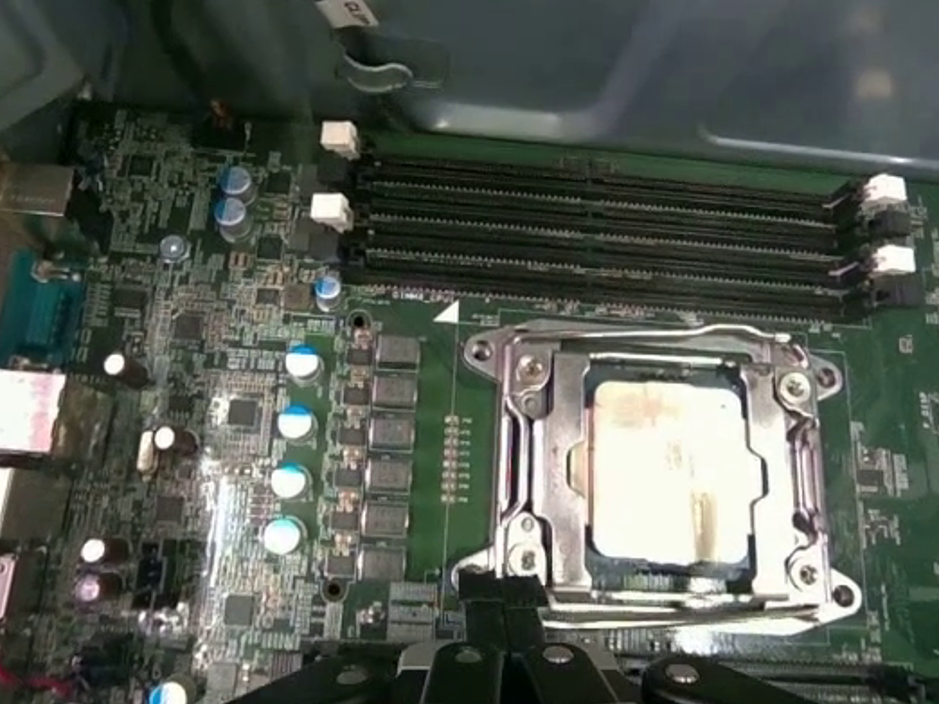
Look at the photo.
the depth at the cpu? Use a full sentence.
The distance from the camera to the cpu is 17.6 cm.
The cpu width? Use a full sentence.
The cpu has a width of 4.9 cm.
